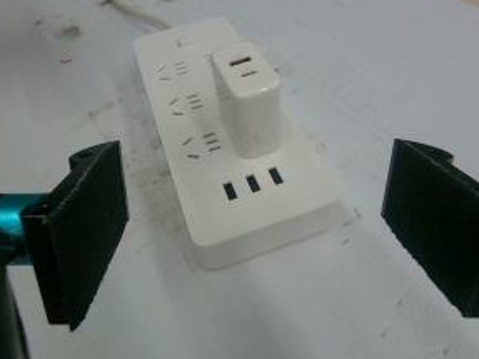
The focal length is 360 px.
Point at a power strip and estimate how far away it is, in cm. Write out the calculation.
Location: (241, 176)
Endpoints: (167, 156), (288, 120)
Span in the image = sqrt((288 - 167)^2 + (156 - 120)^2) = 126 px
Actual span ≈ 8.1 cm
Distance from the camera = focal length * actual span / span in the image = 360 * 8.1 / 126 = 23.1 cm
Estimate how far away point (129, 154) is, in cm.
27.2
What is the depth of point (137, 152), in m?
0.272
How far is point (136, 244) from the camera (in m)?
0.225
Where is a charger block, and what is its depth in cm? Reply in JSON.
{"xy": [249, 97], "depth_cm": 18.3}
